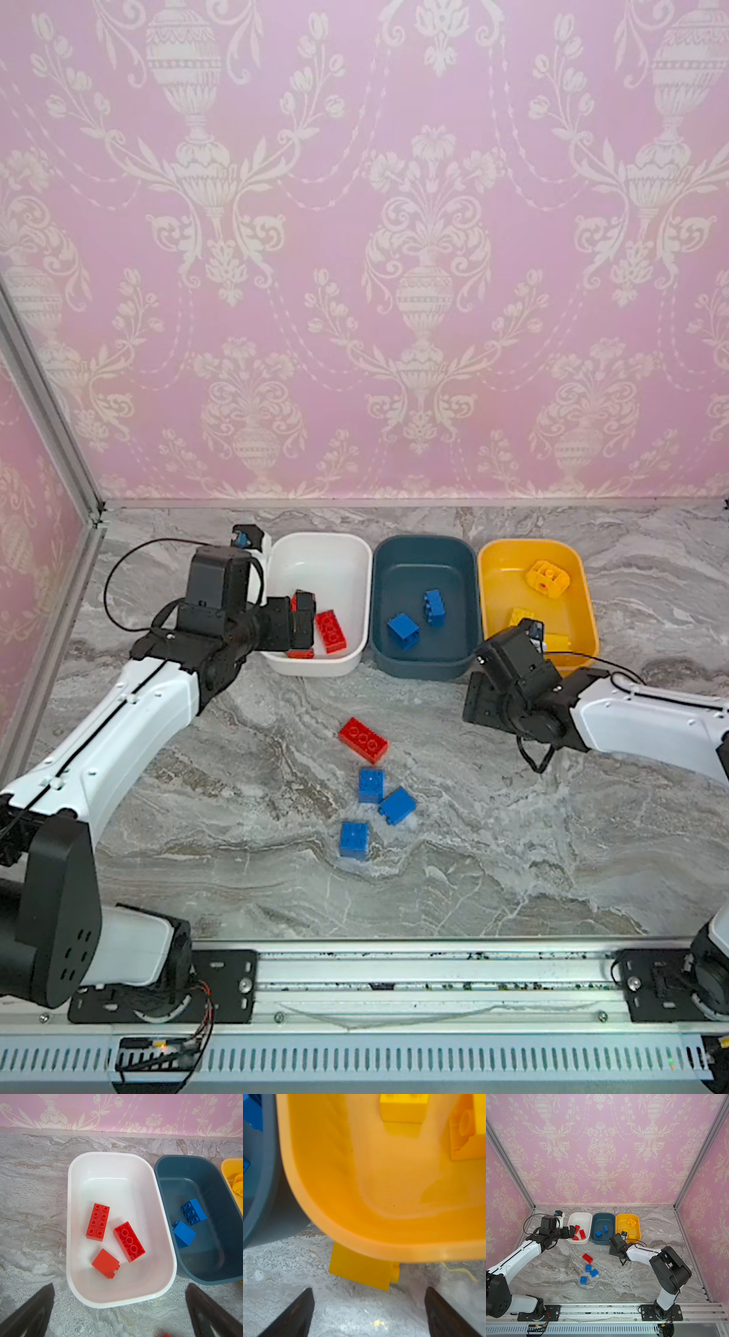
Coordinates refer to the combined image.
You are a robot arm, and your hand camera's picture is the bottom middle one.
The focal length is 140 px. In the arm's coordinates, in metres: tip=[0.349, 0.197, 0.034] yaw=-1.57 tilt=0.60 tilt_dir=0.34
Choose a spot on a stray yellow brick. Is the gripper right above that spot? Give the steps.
Stray yellow brick: at (359, 1269)
Spot straight below the gripper: (372, 1284)
Offset right in the image ≈ -0.002 m
Offset up in the image ≈ 0.019 m
Image right, in the arm's axes = (cos(yaw), sin(yaw)) = (cos(-1.57), sin(-1.57)) = (0.001, -1.000)
Image up, in the arm's axes = (-sin(yaw), cos(yaw)) = (1.000, 0.001)
Move = offset right × image right + offset up × image up = -0.002 × (0.001, -1.000) + 0.019 × (1.000, 0.001) = (0.019, 0.002) m
Goal = tip + move = (0.349, 0.197) + (0.019, 0.002) = (0.368, 0.199) m
Distance to move = √(0.019² + 0.002²) = 0.019 m
Lined up (within 0.02 m)? 0.019 < 0.02, so yes
